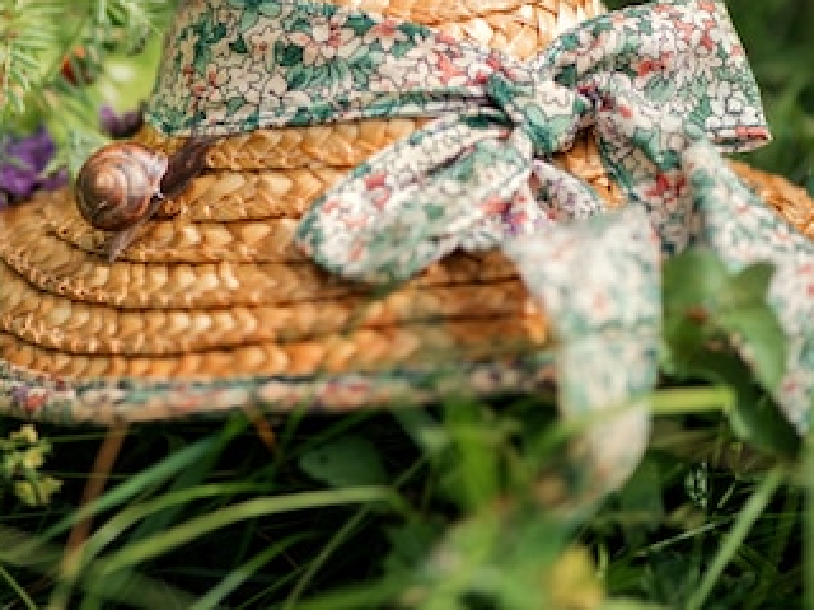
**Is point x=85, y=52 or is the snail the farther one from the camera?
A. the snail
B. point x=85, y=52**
B

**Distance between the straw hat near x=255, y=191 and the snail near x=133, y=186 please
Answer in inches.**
1.4in.

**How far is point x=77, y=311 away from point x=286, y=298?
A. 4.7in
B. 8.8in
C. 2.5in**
C

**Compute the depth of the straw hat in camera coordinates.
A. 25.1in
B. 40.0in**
A

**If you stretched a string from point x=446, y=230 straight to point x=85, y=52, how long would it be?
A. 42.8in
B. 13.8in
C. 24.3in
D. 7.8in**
D

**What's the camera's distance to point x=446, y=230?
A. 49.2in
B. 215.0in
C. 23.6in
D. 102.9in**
C

